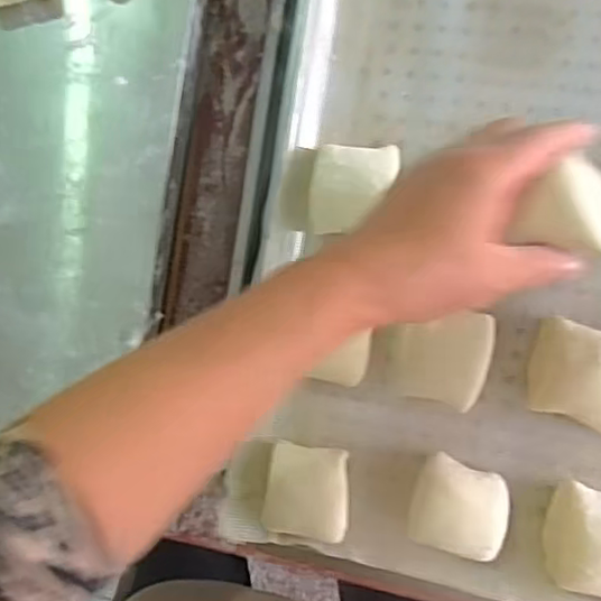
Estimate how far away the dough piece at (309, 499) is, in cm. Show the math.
Opposite edges: (305, 446), (305, 542)
Actual size ≈ 6.9 cm
Apparent size = 542 - 446 = 96 px
Focal length ≈ 690 px
Distance = focal length · actual size / apparent size = 690 · 6.9 / 96 = 49.6 cm
